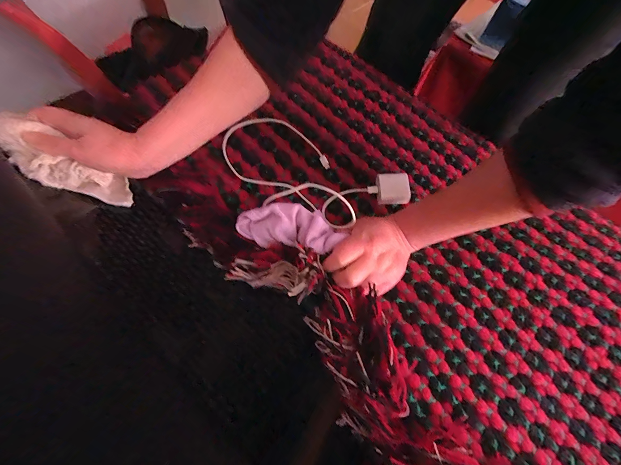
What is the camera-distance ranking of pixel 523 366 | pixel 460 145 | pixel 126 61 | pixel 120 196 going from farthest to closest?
pixel 126 61, pixel 460 145, pixel 120 196, pixel 523 366

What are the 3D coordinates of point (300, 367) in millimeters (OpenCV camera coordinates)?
(-11, 158, 324)

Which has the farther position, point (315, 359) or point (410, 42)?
point (410, 42)

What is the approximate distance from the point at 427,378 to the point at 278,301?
196 millimetres

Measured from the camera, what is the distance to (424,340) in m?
0.33

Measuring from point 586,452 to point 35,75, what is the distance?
1.19 metres

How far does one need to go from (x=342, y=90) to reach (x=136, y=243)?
404mm

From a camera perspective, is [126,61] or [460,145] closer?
[460,145]

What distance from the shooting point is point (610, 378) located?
33.0 cm

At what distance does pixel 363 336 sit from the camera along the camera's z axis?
30.5 cm

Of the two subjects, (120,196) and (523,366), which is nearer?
(523,366)

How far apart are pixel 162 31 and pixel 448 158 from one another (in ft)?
2.31

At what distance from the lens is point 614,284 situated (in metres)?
0.37

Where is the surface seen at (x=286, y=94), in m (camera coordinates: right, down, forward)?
(-0.041, -0.233, 0.466)

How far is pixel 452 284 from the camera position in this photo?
1.196ft

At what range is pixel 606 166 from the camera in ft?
0.69

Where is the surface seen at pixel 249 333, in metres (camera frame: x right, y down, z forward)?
(-0.077, 0.128, 0.350)

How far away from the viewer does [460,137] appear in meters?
0.46

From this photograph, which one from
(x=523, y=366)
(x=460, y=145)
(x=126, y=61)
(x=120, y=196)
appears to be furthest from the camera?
(x=126, y=61)

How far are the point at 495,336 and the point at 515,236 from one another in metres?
0.15

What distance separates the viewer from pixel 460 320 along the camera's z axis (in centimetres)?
34.4

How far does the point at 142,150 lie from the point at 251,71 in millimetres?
158

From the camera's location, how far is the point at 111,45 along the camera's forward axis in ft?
2.28
